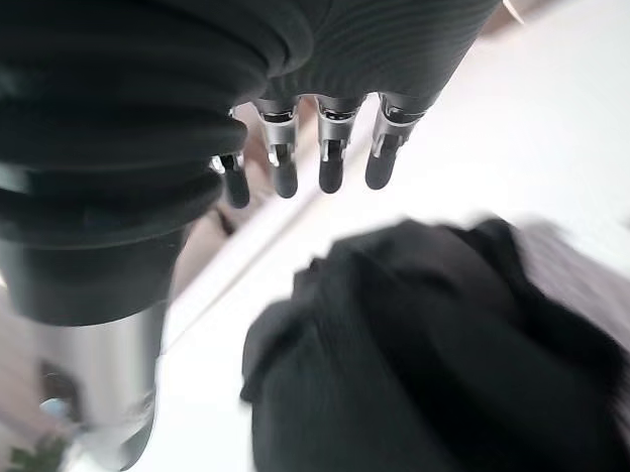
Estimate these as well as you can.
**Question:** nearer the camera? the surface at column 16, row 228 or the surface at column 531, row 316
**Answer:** surface at column 16, row 228

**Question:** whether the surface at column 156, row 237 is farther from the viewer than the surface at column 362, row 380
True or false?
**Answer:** false

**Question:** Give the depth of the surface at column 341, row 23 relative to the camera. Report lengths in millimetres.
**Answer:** 69

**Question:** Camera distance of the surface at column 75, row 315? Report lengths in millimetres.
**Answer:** 61

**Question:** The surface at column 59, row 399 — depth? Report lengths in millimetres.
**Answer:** 75

